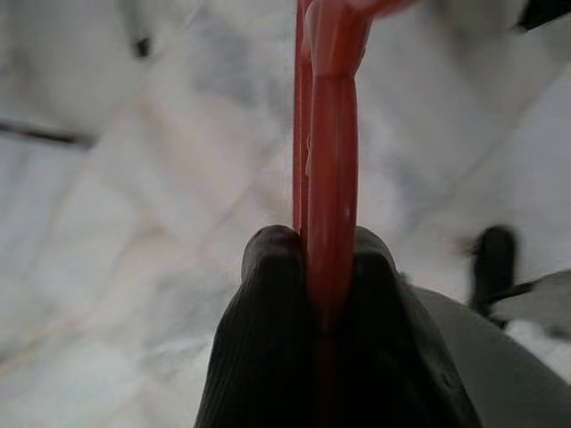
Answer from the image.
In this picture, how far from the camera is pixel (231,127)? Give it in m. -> 0.636m.
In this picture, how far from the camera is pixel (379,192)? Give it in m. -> 0.628m.
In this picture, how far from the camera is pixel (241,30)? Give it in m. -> 0.624m.
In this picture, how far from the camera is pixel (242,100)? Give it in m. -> 0.632m.
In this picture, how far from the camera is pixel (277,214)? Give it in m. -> 0.642m.
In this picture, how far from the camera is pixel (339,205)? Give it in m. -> 0.060m.
